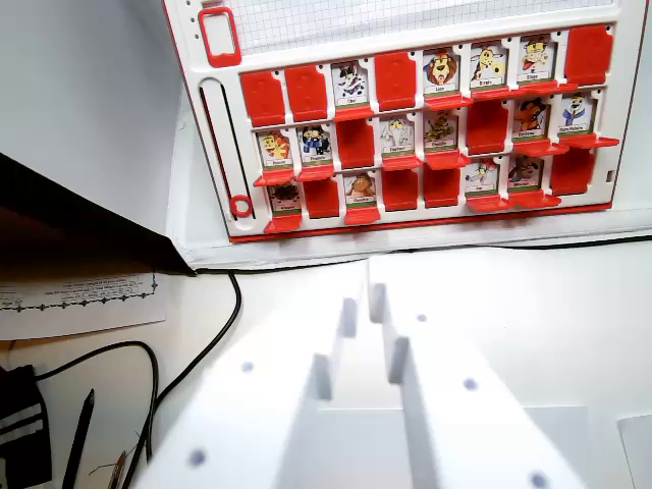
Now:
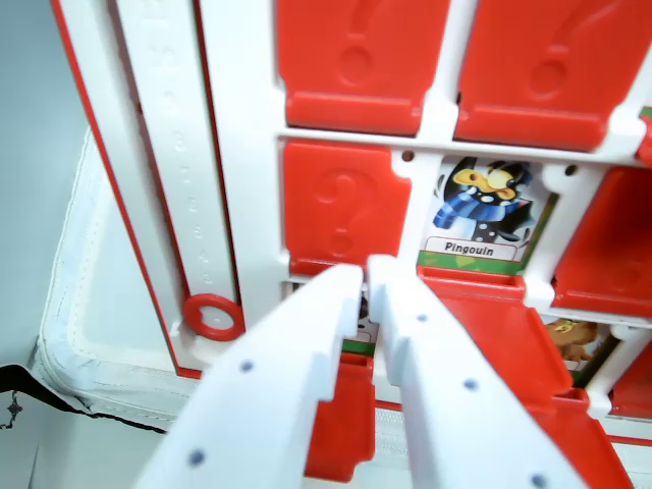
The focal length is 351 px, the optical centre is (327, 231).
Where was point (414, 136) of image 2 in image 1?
[285, 123]
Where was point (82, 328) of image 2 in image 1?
[185, 239]
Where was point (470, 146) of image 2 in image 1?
[298, 123]
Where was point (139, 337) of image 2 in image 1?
[210, 237]
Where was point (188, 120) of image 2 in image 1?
[227, 132]
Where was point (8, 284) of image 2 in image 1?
[155, 220]
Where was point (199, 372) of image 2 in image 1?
[241, 237]
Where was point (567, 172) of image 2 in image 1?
[328, 125]
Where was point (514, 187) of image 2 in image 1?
[320, 134]
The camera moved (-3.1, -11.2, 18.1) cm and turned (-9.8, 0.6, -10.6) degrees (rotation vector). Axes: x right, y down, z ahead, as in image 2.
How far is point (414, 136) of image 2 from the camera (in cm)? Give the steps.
In image 1: (285, 123)
Lens distortion: small
With the camera's turn undone = (285, 123) rotated by (9.8, -0.6, 10.6) degrees = (306, 46)
Disparity in x = 306 − 414 = -108 px
Pixels from centre = 306 − 327 = -21 px
Depth = (focal length × move right − pixels from centre × move ahead) ÷ disparity = (351 × (-3.1) − (-21) × 18.1) ÷ (-108) = (-1088.1 − (-380.1)) ÷ (-108) = -708 ÷ (-108) = 6.6 cm
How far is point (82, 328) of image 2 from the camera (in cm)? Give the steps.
In image 1: (185, 239)
Lens distortion: small
With the camera's turn undone = (185, 239) rotated by (9.8, -0.6, 10.6) degrees = (185, 151)
Disparity in y = 151 − 328 = -177 px
Pixels from centre = 151 − 231 = -80 px
Depth = (focal length × move down − pixels from centre × move ahead) ÷ disparity = (351 × (-11.2) − (-80) × 18.1) ÷ (-177) = (-3931.2 − (-1448)) ÷ (-177) = -2483.2 ÷ (-177) = 14.0 cm
